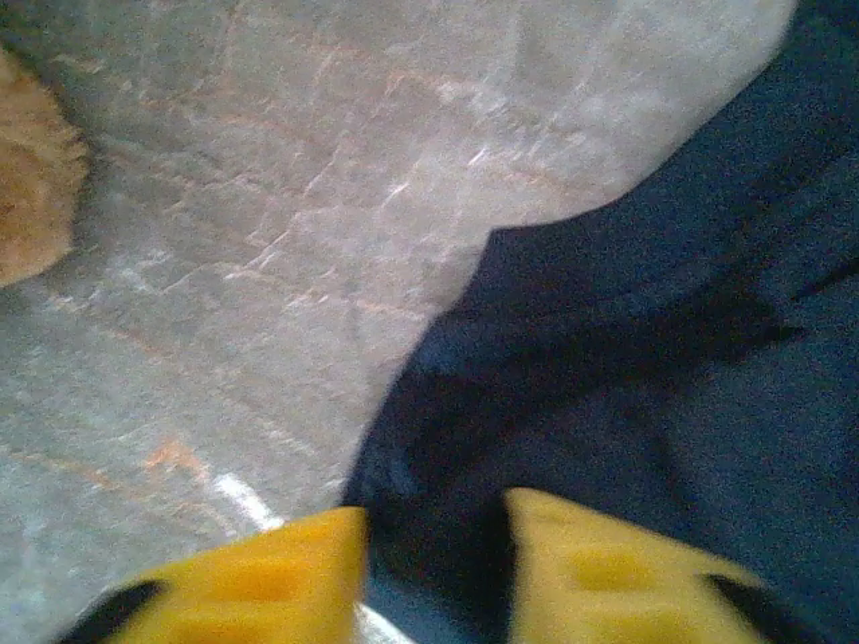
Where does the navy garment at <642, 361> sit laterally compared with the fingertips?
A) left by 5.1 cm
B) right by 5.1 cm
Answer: B
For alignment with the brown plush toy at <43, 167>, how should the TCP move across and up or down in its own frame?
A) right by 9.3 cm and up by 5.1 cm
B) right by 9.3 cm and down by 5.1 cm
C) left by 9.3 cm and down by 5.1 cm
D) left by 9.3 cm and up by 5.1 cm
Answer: D
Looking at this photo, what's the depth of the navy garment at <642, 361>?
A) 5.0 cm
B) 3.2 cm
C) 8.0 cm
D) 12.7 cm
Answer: D
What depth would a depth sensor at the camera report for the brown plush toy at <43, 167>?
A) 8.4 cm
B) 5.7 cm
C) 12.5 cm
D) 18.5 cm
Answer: C
